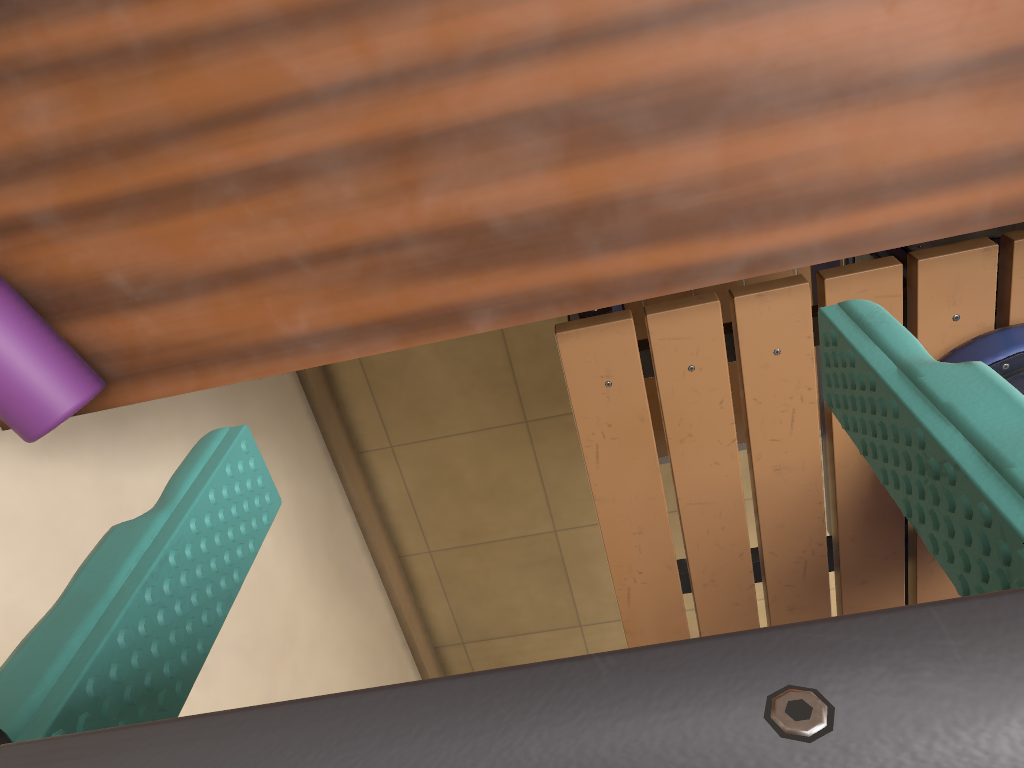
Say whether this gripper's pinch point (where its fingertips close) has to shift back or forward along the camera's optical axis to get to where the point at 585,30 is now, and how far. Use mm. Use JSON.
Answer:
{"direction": "forward", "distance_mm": 309}

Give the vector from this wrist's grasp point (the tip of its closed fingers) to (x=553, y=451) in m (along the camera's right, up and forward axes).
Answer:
(0.087, -0.141, 1.533)

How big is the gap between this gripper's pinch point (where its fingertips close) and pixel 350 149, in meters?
0.395

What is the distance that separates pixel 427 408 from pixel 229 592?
151.6 centimetres

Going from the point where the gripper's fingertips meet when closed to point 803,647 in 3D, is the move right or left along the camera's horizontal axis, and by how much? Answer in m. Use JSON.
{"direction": "right", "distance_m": 0.019}

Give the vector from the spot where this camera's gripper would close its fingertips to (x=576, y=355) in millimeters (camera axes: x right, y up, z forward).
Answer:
(50, 29, 493)

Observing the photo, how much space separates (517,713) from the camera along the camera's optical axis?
0.061 m

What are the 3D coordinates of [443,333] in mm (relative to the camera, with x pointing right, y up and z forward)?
(-49, 36, 558)

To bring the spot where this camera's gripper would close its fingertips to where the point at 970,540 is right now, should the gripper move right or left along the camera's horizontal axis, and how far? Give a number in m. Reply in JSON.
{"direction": "right", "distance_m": 0.052}

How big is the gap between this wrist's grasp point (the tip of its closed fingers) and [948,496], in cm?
7.6

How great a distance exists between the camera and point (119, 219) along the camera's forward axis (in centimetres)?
52.7

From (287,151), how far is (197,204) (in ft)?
0.245

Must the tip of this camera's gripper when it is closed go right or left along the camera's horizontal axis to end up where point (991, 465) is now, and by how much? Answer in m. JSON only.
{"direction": "right", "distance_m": 0.054}

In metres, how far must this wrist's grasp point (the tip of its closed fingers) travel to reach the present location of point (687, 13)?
0.389

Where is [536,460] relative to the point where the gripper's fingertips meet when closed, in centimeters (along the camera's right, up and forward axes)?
(5.0, -16.2, 154.5)

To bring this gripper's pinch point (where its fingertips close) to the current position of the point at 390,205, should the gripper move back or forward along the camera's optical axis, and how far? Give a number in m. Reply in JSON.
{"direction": "forward", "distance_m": 0.363}

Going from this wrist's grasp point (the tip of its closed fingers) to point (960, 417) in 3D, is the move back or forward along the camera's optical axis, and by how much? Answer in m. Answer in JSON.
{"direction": "back", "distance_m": 0.051}

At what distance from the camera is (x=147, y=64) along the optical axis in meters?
0.480

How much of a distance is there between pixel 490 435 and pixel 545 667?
1.611 m

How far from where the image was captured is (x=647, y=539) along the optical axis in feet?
2.404
